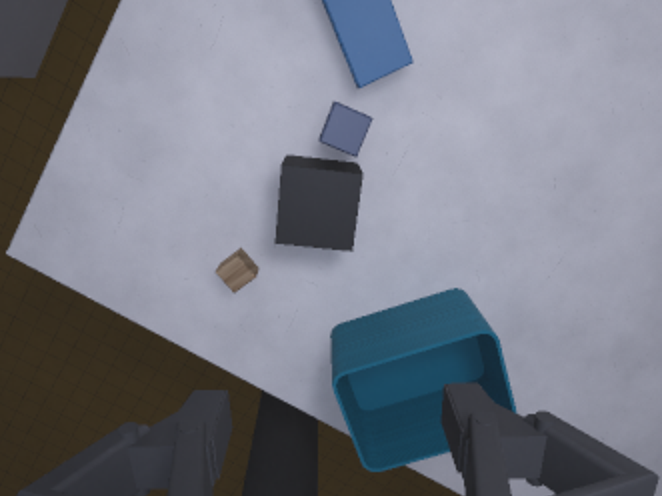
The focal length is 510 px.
1. Which lies at a shorter distance from the camera: the block near <319, 203> or the bin near <415, 381>?
It looks like the block is nearer.
2. Could you work out the distance between the point at <45, 191> and the bin near <415, 381> in cm?
It's about 38.0 centimeters.
3. which one is more distant the point at <363, 205> or the point at <325, 471>
Looks like the point at <325, 471>.
4. How much distance separates the camera from the point at <593, 405> in cm?
Close to 51.5 centimeters.
